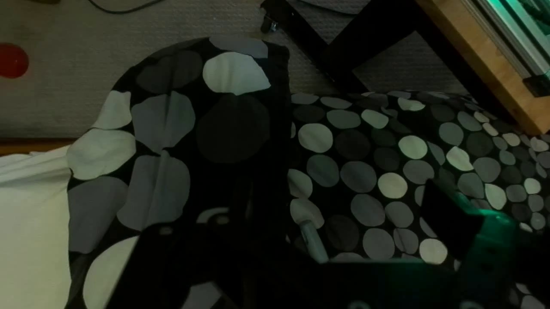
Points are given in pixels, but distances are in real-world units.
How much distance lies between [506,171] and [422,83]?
741 mm

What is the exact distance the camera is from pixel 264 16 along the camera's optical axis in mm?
1131

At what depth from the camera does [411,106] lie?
1.773ft

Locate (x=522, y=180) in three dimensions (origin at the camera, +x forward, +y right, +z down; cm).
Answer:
(51.5, 40.1, 4.0)

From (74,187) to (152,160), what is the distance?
10.7 cm

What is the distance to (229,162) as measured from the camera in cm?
45.3

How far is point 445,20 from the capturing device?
488 mm

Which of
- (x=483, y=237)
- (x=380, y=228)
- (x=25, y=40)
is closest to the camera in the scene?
(x=483, y=237)

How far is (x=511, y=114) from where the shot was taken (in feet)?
1.74

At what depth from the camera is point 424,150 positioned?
19.42 inches

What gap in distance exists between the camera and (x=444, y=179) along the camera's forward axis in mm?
482

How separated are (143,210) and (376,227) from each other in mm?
331

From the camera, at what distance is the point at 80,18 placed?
114.6cm

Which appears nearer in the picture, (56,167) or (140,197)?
(140,197)

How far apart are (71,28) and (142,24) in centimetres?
24.8

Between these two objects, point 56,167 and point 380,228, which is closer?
point 380,228

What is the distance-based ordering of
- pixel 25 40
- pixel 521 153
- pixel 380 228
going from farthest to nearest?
1. pixel 25 40
2. pixel 521 153
3. pixel 380 228

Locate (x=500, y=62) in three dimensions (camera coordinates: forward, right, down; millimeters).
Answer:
(493, 349, -146)

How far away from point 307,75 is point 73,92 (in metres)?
0.86

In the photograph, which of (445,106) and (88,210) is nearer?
(88,210)

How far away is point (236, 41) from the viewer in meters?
0.61

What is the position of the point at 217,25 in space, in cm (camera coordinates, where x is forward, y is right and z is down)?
(117.9, -22.2, -48.8)

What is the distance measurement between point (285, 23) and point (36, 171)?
868mm
